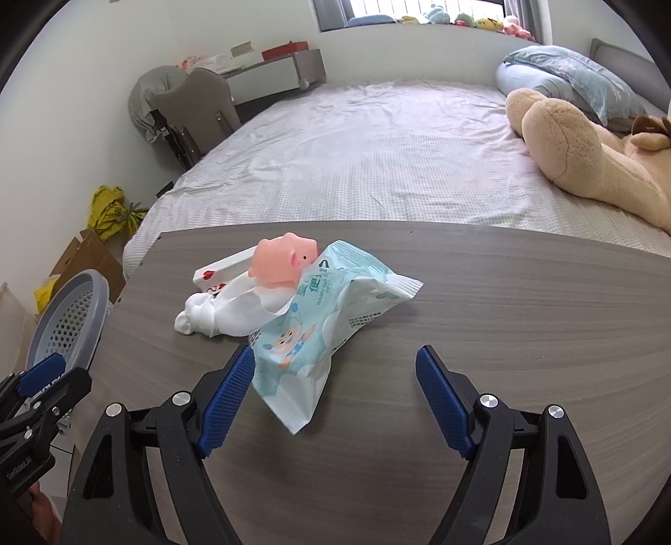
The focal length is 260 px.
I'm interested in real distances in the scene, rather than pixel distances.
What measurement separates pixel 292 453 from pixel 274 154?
2.197 ft

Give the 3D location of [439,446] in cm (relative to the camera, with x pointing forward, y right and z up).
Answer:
(10.6, 5.4, -8.6)

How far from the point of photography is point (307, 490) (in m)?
0.103

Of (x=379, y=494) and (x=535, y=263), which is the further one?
(x=535, y=263)

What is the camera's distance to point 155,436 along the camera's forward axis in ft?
0.185

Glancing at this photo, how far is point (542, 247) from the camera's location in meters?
0.165

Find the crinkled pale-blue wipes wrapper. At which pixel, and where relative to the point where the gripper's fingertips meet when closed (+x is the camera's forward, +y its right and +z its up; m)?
(319, 319), offset (-0.003, -0.009, 0.017)

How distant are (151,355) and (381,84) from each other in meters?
1.434

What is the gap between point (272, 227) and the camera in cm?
24.3

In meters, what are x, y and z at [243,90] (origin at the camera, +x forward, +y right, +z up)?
(1.035, -0.493, 1.020)

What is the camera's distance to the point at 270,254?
6.68 inches

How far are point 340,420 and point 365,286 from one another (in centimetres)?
7.5

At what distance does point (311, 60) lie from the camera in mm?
1025

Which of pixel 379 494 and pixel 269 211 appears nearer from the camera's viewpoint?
pixel 379 494

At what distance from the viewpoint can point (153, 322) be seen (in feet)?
0.661

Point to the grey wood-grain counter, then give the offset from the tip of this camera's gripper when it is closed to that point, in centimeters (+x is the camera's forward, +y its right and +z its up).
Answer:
(503,336), offset (0.4, 10.4, 0.2)

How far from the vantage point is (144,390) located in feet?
0.513

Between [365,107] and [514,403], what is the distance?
0.963 metres

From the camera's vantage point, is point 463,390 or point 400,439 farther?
point 400,439
